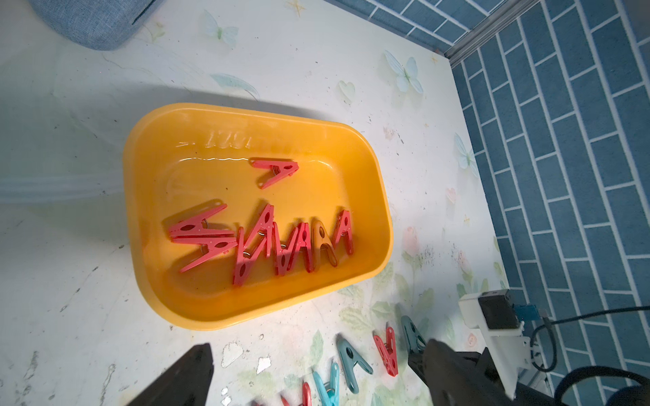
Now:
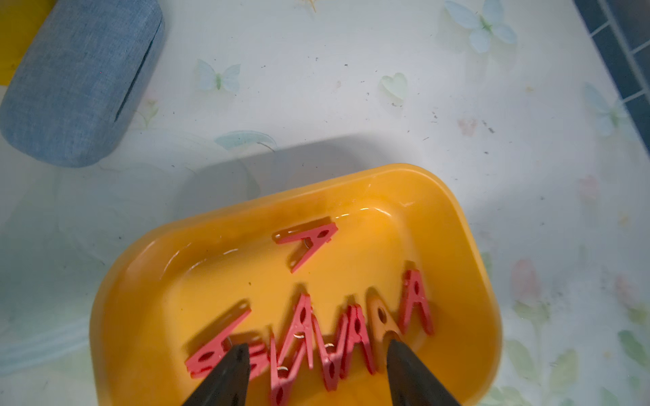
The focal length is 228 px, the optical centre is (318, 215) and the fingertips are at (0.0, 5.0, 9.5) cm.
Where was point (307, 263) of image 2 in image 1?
[272, 186]
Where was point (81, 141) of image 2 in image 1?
[104, 26]
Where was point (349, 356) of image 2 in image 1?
[296, 255]
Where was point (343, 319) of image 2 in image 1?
[294, 229]
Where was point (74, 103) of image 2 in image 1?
out of view
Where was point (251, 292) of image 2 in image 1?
[226, 195]
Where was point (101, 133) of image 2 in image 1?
[121, 27]
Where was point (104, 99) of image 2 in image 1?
[131, 2]
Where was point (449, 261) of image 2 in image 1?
[368, 207]
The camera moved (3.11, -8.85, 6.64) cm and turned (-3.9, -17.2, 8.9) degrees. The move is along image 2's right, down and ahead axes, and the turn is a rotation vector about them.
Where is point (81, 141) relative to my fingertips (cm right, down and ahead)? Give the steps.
Same point in image 1: (104, 26)
Lens distortion: small
With the camera's turn undone = (104, 26) rotated by (3.9, 17.2, -8.9) degrees = (179, 68)
Shift in x = 179 - 81 = 98 px
Pixels from centre = 179 - 318 = -139 px
Depth = (focal length * move right - pixels from centre * move ahead) / shift = (228 * 3.11 - (-139) * 6.64) / 98 = (709.08 - (-922.96)) / 98 = 1632.04 / 98 = 16.7 cm
Right of the camera ~ -17.4 cm
Down from the camera ~ -5.1 cm
Offset = (right, down, depth) - fingertips = (-17.4, -5.1, 16.7) - (0.0, 5.0, 9.5) = (-17.4, -10.1, 7.2) cm
If I closed now, would that point be between the fingertips? no
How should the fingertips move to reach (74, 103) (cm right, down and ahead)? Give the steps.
Same point in image 1: out of view, so can't triangulate
Estimated depth ~ 15.9 cm
Right of the camera ~ -17.0 cm
Down from the camera ~ -7.4 cm
Offset = (right, down, depth) - fingertips = (-17.0, -7.4, 15.9) - (0.0, 5.0, 9.5) = (-17.0, -12.4, 6.4) cm
If I closed now, would that point be between the fingertips? no
